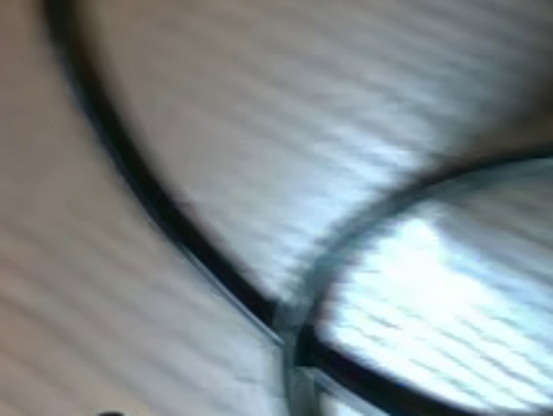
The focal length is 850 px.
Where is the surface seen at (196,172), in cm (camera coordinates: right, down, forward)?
(-1.3, -0.6, 15.4)

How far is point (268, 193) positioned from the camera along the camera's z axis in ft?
0.486

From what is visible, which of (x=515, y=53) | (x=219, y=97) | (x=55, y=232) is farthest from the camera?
(x=55, y=232)

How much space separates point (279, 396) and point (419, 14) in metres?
0.074

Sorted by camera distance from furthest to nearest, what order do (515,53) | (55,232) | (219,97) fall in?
(55,232), (219,97), (515,53)

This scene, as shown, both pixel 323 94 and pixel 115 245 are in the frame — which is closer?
pixel 323 94

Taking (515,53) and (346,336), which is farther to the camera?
(346,336)

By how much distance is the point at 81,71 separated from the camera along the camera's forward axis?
16.0cm

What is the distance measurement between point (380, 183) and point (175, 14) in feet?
0.147

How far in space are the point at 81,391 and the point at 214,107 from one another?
0.223 ft

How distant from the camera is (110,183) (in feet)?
0.538

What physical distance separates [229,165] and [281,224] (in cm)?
1.4

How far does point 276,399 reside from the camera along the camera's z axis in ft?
0.522

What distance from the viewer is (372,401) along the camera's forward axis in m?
0.149

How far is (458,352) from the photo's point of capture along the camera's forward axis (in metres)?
0.139

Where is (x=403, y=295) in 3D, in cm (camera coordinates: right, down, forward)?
(2.1, 1.5, 14.1)

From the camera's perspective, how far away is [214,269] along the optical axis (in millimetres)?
158

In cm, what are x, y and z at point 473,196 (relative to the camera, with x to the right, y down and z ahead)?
(3.1, -0.2, 13.0)

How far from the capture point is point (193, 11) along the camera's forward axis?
0.146 m

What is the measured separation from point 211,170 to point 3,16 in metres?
0.048

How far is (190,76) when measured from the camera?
0.490 feet

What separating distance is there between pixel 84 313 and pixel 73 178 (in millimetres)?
27

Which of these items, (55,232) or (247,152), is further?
(55,232)
